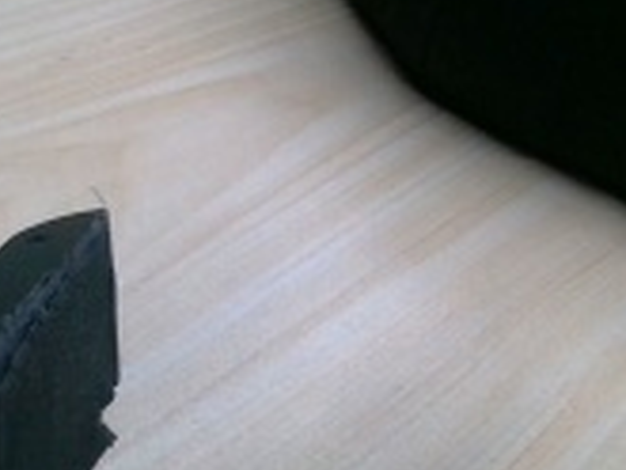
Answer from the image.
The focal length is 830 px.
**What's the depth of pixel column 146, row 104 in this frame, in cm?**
20.6 cm.

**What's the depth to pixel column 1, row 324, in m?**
0.072 m.

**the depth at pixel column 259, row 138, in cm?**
20.5 cm.

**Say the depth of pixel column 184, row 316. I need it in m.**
0.169 m.

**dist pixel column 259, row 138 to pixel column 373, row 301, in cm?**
5.3 cm.

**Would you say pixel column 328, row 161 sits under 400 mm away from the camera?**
Yes.

